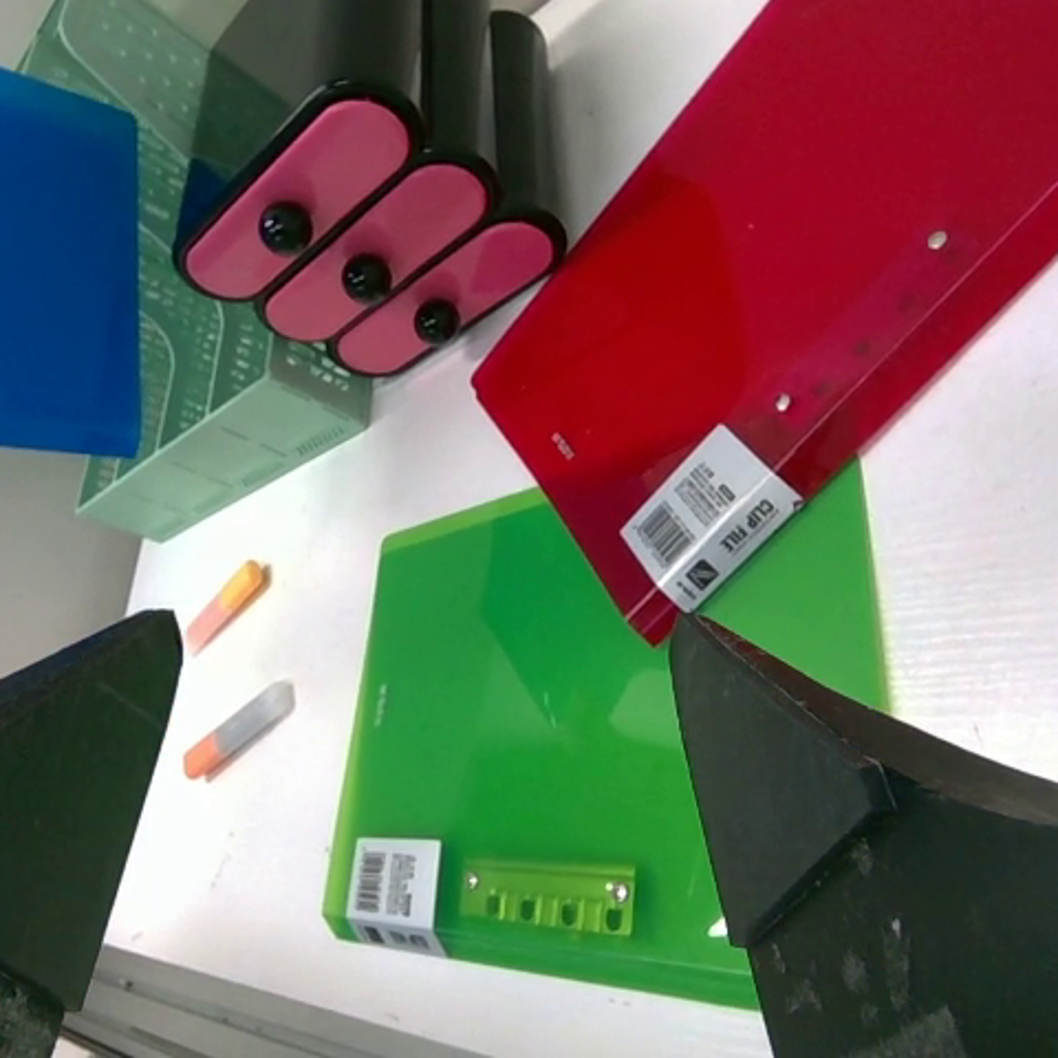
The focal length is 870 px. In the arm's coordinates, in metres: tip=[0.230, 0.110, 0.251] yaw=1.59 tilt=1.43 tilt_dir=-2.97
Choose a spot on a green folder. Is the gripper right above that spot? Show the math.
Green folder: at (514, 743)
Spot straight below the gripper: (953, 806)
Offset right in the picture: about -0.195 m
Offset up in the picture: about 0.056 m
Picture right, in the arm's axes = (cos(yaw), sin(yaw)) = (cos(1.59), sin(1.59)) = (-0.019, 1.000)
Picture up, in the arm's axes = (-sin(yaw), cos(yaw)) = (-1.000, -0.019)
Move = offset right * picture right + offset up * picture up = -0.195 * (-0.019, 1.000) + 0.056 * (-1.000, -0.019) = (-0.052, -0.196) m
Target = tip + move = (0.230, 0.110) + (-0.052, -0.196) = (0.178, -0.086) m
Distance to move = sqrt((-0.052)^2 + (-0.196)^2) = 0.203 m
Lined up (within 0.02 m)? 0.203 >= 0.02, so no
